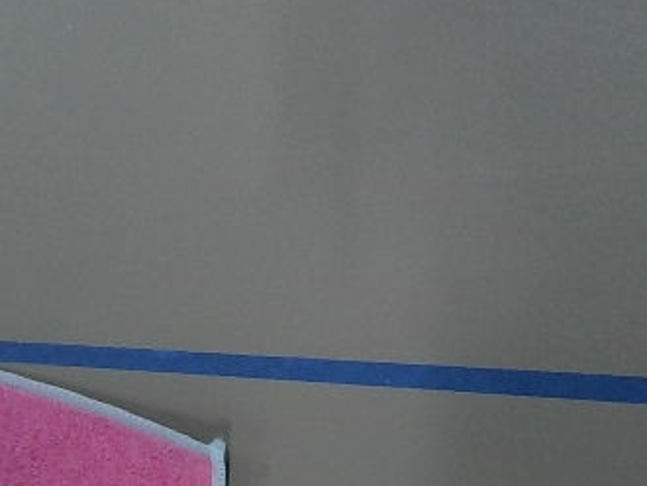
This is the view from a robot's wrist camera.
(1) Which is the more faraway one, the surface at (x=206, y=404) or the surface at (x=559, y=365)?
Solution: The surface at (x=206, y=404).
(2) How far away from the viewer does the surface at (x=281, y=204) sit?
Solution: 38.8 centimetres.
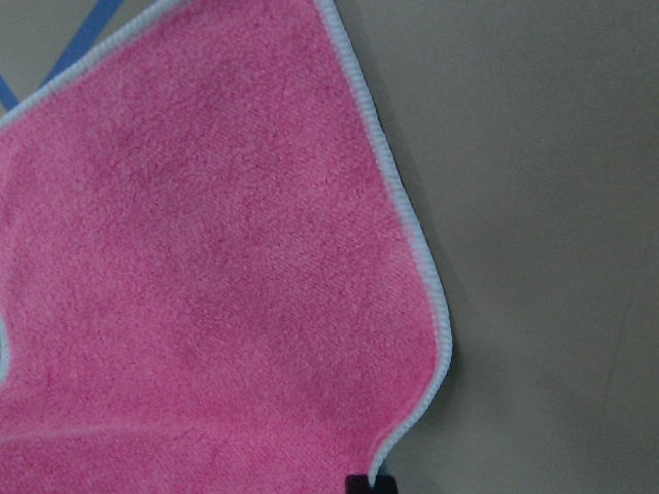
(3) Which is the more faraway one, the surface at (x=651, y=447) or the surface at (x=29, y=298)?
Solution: The surface at (x=29, y=298).
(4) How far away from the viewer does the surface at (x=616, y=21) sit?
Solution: 14.3 centimetres.
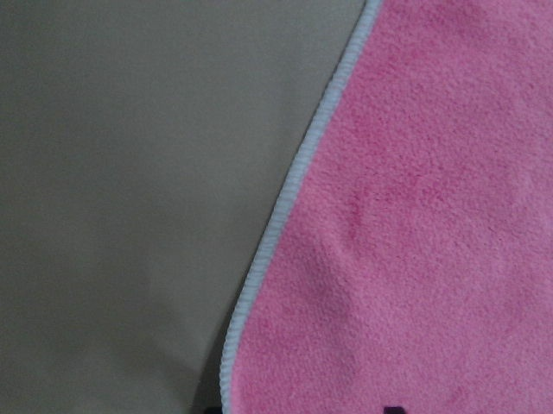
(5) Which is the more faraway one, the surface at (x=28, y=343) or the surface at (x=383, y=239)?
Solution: The surface at (x=383, y=239).
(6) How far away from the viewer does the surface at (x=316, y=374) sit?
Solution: 16.7 centimetres.
